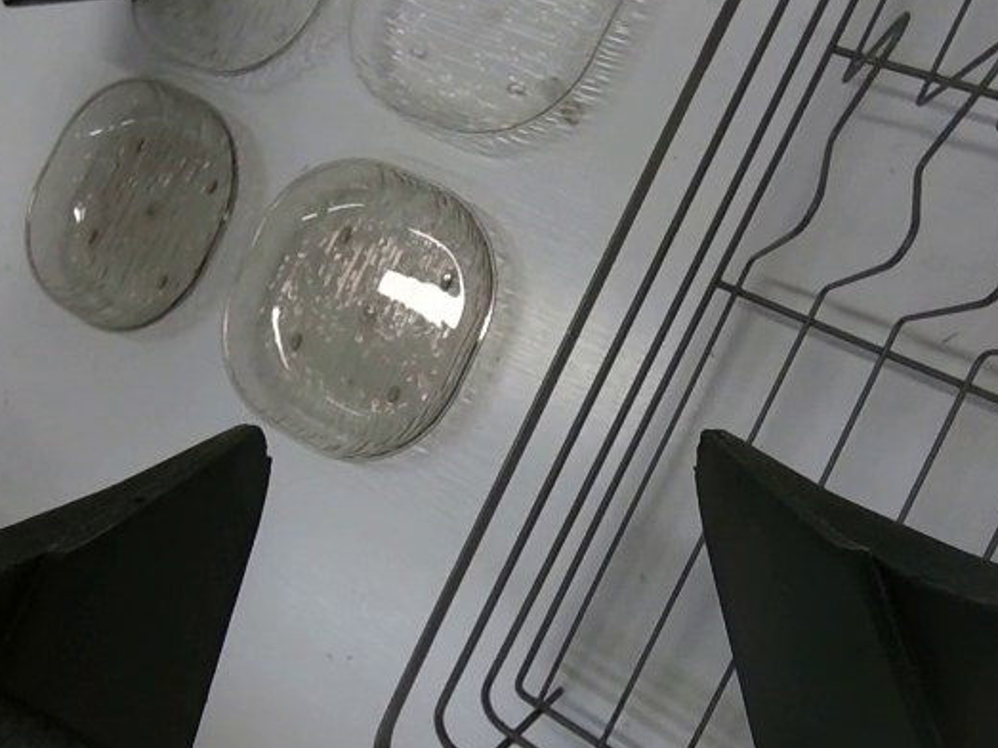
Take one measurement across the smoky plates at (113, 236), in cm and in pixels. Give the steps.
True size ≈ 15.1 cm
Edges: (71, 314), (190, 94)
Apparent size = √((190 - 71)² + (314 - 94)²) = 250 px
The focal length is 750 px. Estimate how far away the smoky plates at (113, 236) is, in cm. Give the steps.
Distance from the camera = focal length · true size / apparent size = 750 · 15.1 / 250 = 45.3 cm
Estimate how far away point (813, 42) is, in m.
0.332
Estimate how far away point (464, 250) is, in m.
0.372
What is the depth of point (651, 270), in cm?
34.0
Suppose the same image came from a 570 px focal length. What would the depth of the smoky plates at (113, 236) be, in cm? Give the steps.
Distance from the camera = focal length · true size / apparent size = 570 · 15.1 / 250 = 34.4 cm
